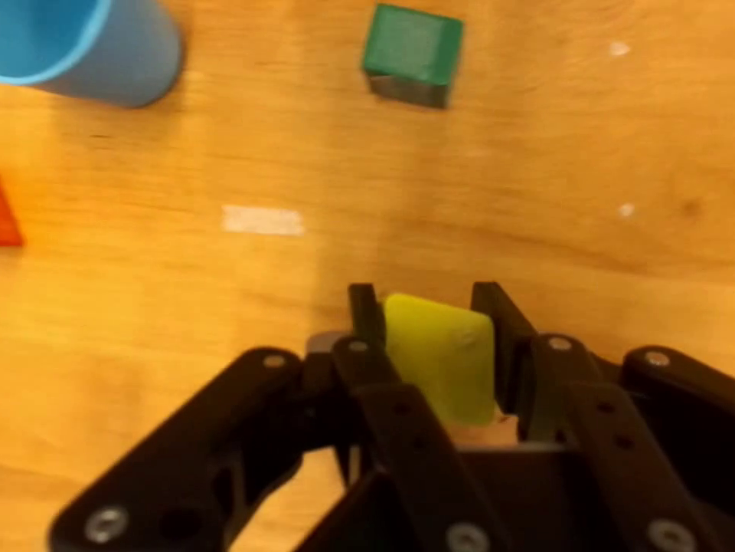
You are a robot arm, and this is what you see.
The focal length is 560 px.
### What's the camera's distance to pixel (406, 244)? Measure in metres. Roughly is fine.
Roughly 0.28m.

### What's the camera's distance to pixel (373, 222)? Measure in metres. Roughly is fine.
Roughly 0.28m.

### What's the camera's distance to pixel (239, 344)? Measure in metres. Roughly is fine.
Roughly 0.29m.

